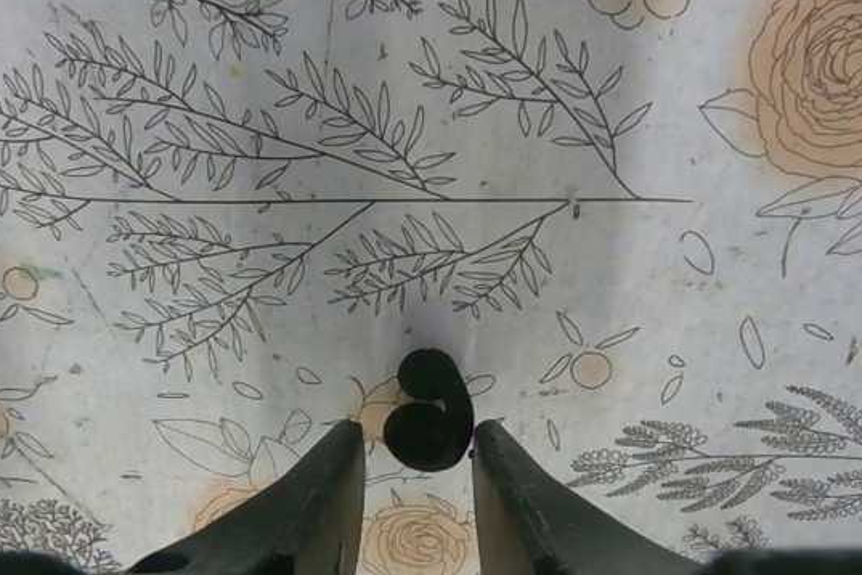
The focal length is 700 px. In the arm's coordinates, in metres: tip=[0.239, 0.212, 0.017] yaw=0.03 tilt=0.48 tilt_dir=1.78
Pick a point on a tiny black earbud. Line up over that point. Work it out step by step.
Tiny black earbud: pixel (426, 432)
Spot straight below the gripper: (421, 416)
Gap right in the picture ≈ 0.001 m
Gap up in the picture ≈ -0.003 m
Picture right, in the arm's axes = (cos(yaw), sin(yaw)) = (cos(0.03), sin(0.03)) = (1.000, 0.030)
Picture up, in the arm's axes = (-sin(yaw), cos(yaw)) = (-0.030, 1.000)
Move = gap right × picture right + gap up × picture up = 0.001 × (1.000, 0.030) + (-0.003) × (-0.030, 1.000) = (0.001, -0.003) m
Goal = tip + move = (0.239, 0.212) + (0.001, -0.003) = (0.240, 0.209) m
Distance to move = √(0.001² + (-0.003)²) = 0.003 m
Lined up already (within 0.02 m)? 0.003 < 0.02, so yes
